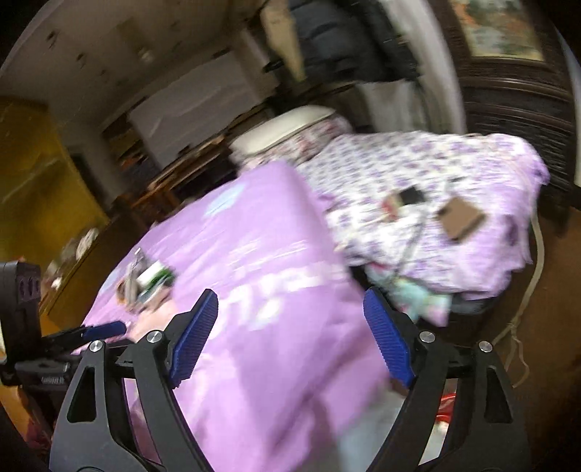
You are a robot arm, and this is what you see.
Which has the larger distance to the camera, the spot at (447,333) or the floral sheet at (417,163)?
The floral sheet at (417,163).
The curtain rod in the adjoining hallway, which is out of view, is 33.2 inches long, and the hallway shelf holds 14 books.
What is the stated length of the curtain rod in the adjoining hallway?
33.2 inches
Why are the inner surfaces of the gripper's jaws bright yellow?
They are blue, not yellow.
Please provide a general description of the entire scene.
The photo shows a cluttered indoor room in which a lavender sheet with pale markings covers a surface in the foreground, with a white and purple floral sheet behind it. Dark garments hang near the top, and dark carved wood stands at the right. Two black gripper jaws with blue inner surfaces extend into view from the bottom.
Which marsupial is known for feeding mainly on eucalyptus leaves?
The koala.
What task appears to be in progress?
Possibly handling or arranging a bed sheet.
